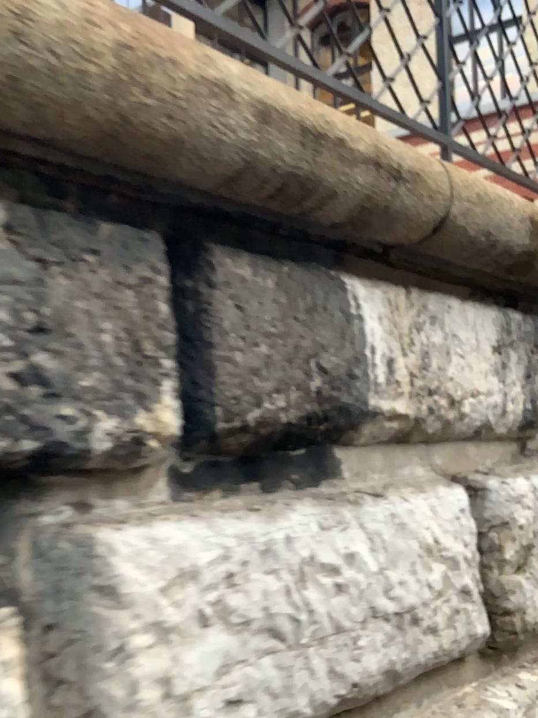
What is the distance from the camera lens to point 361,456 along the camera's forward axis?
1.82 metres

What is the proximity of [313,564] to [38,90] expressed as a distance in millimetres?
832

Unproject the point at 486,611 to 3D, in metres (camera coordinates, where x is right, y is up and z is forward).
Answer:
(0.47, -0.55, 2.06)

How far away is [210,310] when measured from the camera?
4.61ft

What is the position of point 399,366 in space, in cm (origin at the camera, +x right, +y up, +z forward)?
(26, -1, 187)

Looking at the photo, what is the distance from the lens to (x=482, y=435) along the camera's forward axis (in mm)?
2254

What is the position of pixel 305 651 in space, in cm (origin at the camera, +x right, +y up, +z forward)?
(5, -44, 141)

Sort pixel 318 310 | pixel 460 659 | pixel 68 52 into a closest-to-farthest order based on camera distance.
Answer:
1. pixel 68 52
2. pixel 318 310
3. pixel 460 659

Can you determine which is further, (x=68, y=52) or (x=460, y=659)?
(x=460, y=659)

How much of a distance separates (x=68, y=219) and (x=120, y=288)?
117mm

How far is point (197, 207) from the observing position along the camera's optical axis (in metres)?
1.48

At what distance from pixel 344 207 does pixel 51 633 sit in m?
0.88

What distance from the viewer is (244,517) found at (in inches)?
54.9

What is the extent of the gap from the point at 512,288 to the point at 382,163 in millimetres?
960

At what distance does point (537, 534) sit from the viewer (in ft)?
7.19

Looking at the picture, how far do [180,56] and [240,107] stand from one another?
13 cm

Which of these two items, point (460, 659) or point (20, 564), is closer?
point (20, 564)

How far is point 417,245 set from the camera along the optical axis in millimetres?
1908

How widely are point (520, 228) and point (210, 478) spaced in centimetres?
110

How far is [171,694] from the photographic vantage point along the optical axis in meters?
1.16

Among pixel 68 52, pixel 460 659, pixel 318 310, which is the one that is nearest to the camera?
pixel 68 52

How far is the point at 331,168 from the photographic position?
1495 mm
